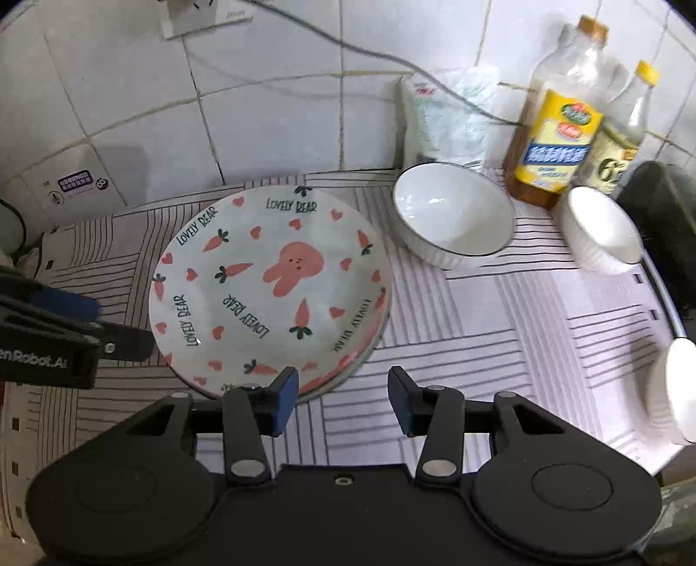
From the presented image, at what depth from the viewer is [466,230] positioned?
0.313m

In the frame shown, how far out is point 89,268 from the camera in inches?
11.98

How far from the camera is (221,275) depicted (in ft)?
0.960

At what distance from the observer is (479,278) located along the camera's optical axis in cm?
28.9

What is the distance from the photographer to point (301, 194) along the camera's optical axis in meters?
0.306

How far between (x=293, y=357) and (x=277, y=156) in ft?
0.857

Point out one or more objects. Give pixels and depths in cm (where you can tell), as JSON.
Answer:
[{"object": "plate", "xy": [269, 287]}, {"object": "mat", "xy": [500, 327], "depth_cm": 26.3}, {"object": "bottle", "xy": [555, 130], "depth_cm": 27.4}]

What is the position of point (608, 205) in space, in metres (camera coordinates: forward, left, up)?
(0.318, -0.378, 0.146)

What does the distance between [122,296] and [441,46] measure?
43.4 cm

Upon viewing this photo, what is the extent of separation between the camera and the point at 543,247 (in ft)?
1.023

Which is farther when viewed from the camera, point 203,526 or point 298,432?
point 298,432

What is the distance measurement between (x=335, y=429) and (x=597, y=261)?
0.337m

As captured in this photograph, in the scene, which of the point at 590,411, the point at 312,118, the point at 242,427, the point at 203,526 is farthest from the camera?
the point at 312,118

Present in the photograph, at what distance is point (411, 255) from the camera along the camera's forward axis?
29.7 cm

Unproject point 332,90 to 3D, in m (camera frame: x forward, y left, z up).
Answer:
(0.297, 0.011, 0.242)

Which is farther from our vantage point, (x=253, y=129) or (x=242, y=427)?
(x=253, y=129)

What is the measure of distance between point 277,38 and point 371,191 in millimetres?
207

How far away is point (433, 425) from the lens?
7.4cm
